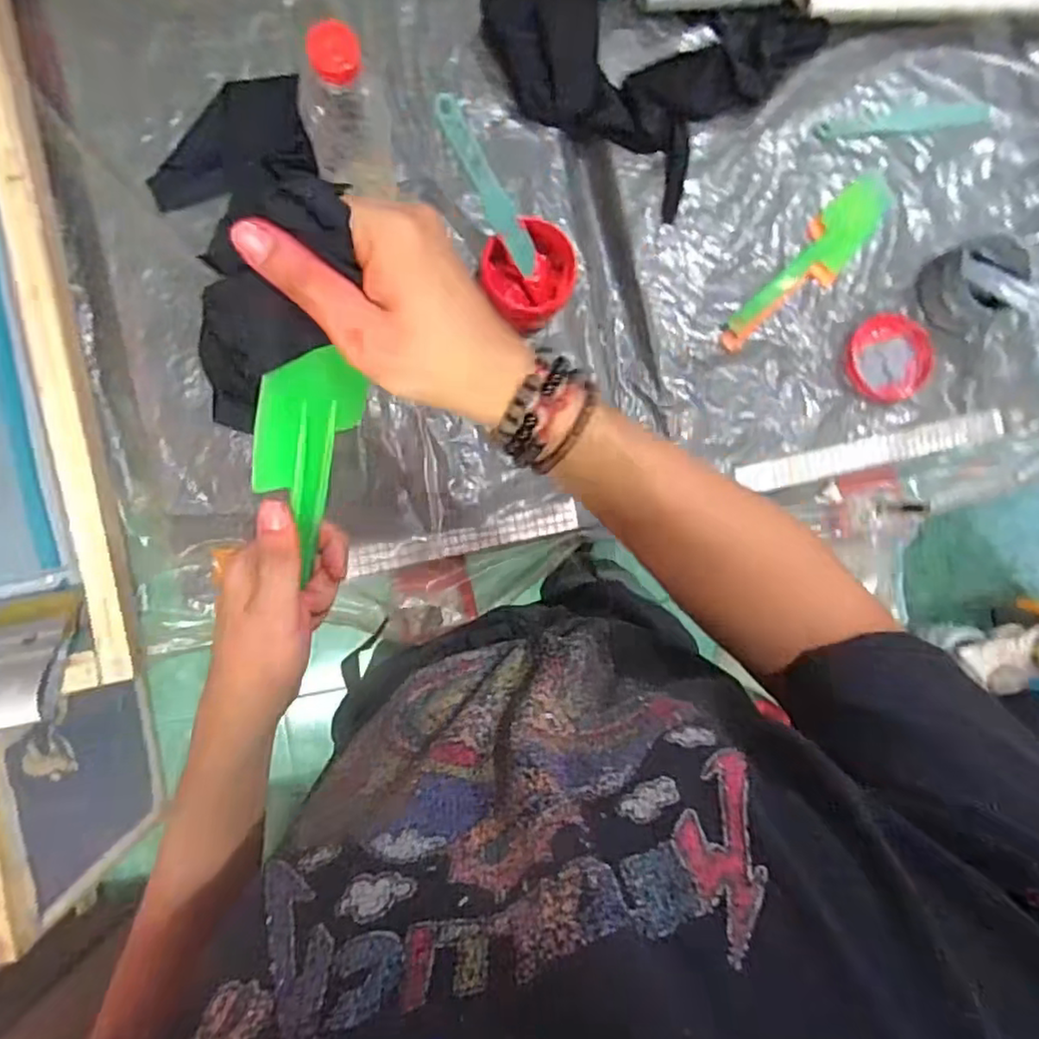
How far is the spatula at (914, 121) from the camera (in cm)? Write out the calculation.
Edges: (817, 135), (990, 108)
True size ≈ 19.2 cm
Size in pixels = √((990 - 817)² + (135 - 108)²) = 175 px
Focal length ≈ 650 px
Distance from the camera = focal length × true size / size in pixels = 650 × 19.2 / 175 = 71.3 cm
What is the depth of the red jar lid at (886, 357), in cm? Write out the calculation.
Edges: (888, 312), (888, 405)
True size ≈ 10.2 cm
Size in pixels = 405 - 312 = 93 px
Distance from the camera = focal length × true size / size in pixels = 650 × 10.2 / 93 = 71.3 cm
